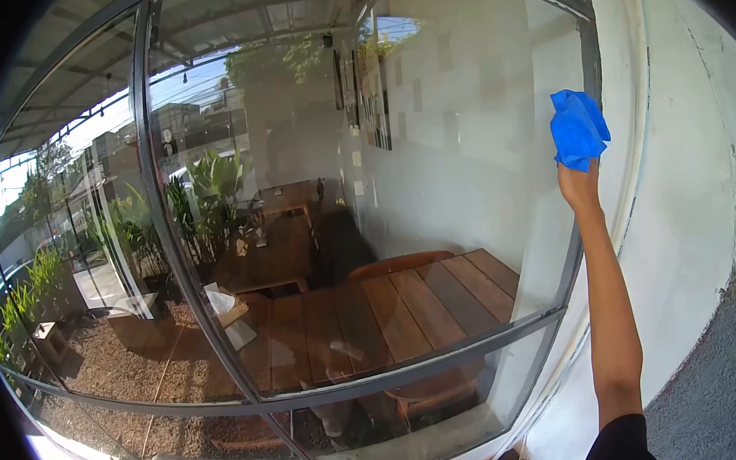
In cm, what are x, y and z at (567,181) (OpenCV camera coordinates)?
(25.1, -6.4, 27.9)

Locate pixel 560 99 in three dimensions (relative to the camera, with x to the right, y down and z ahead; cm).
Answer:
(24.0, -17.1, 25.9)

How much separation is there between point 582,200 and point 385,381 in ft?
1.30

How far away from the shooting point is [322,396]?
0.39 meters

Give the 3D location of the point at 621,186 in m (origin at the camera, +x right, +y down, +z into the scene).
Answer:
(0.494, -0.091, 0.366)

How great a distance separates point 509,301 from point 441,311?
21.6 cm

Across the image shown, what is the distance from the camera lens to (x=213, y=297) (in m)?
0.66

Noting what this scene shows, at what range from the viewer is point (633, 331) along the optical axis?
204 mm

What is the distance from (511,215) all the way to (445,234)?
511 mm

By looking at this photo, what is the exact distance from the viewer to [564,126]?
253mm

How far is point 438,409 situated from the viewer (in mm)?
1145

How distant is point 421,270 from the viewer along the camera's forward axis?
36.72 inches

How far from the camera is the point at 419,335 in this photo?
0.67 metres

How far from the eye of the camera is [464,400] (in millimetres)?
1150

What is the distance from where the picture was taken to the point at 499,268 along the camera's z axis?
2.888 feet

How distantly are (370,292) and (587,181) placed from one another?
0.71m

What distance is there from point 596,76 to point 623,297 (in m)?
0.34
